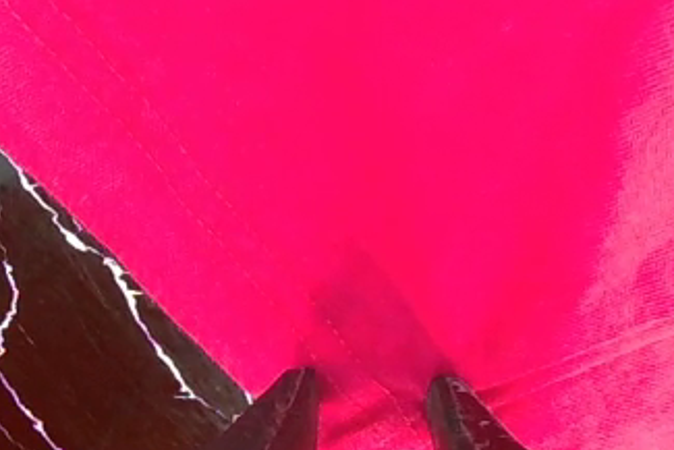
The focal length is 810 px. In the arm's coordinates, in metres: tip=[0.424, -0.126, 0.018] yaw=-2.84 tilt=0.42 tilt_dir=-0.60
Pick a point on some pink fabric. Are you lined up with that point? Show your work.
Pink fabric: at (614, 104)
Going straight down, the gripper lands at: (378, 385)
Gap right in the image ≈ 0.035 m
Gap up in the image ≈ 0.057 m
Image right, in the arm's axes = (cos(yaw), sin(yaw)) = (cos(-2.84), sin(-2.84)) = (-0.955, -0.297)
Image up, in the arm's axes = (-sin(yaw), cos(yaw)) = (0.297, -0.955)
Move = gap right × image right + gap up × image up = 0.035 × (-0.955, -0.297) + 0.057 × (0.297, -0.955) = (-0.016, -0.065) m
Target = tip + move = (0.424, -0.126) + (-0.016, -0.065) = (0.408, -0.191) m
Distance to move = √((-0.016)² + (-0.065)²) = 0.067 m
Lined up (within 0.02 m)? 0.067 ≥ 0.02, so no
